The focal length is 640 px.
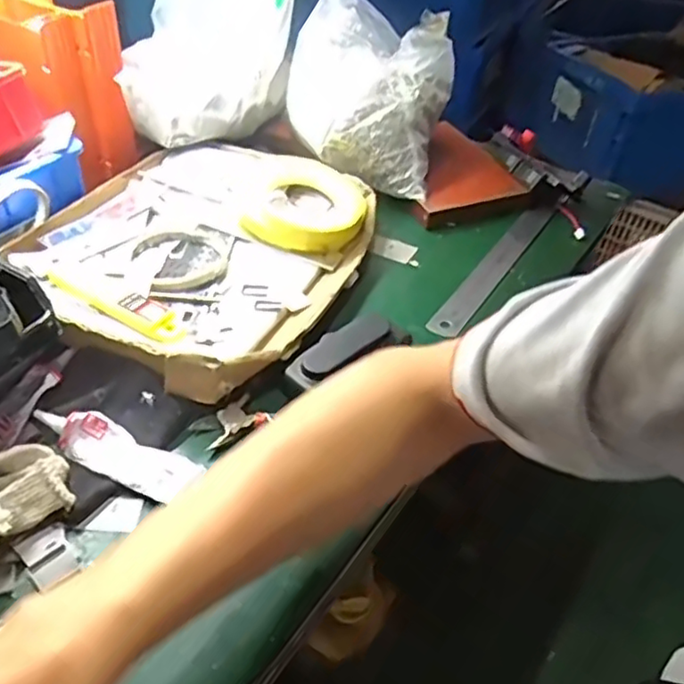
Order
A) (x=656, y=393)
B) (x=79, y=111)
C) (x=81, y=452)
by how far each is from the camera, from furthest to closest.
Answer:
(x=79, y=111) → (x=81, y=452) → (x=656, y=393)

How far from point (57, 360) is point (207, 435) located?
0.127 metres

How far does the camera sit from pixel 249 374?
44.5cm

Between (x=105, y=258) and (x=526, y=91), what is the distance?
1394 mm

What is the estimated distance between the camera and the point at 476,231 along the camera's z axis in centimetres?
65.2

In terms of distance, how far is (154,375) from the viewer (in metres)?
0.437

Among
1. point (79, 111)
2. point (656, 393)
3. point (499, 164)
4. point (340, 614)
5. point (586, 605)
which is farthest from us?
point (586, 605)

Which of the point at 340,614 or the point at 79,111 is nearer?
the point at 79,111

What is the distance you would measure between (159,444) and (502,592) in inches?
35.29

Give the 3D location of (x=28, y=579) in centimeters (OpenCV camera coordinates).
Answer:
(-17.6, 13.3, 34.3)

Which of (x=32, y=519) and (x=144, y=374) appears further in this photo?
(x=144, y=374)

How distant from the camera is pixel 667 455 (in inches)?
10.36

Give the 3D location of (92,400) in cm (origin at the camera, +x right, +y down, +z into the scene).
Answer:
(-17.3, 4.1, 43.3)

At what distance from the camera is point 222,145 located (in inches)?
26.21

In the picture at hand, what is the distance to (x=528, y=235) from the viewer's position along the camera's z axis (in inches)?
25.34

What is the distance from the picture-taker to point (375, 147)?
0.636 metres

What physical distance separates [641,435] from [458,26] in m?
1.514

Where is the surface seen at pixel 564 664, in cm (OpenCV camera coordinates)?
(37.5, 54.6, 108.9)

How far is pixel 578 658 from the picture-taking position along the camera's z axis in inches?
42.67

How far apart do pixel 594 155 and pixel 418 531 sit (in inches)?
39.47

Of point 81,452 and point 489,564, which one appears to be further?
point 489,564

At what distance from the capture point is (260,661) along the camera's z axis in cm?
32.7

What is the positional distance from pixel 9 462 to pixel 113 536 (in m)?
0.080
